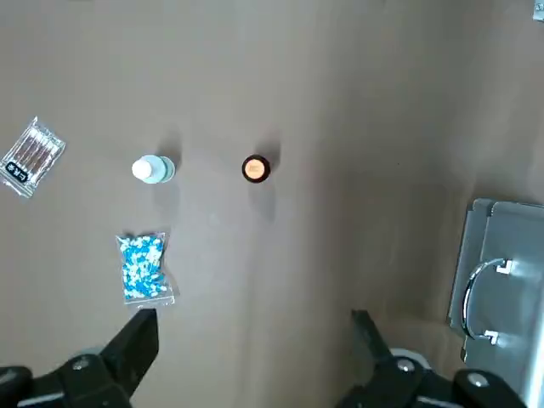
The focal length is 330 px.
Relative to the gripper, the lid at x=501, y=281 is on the right.
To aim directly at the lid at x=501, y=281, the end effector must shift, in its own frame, down.
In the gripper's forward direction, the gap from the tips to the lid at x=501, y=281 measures 269 millimeters.
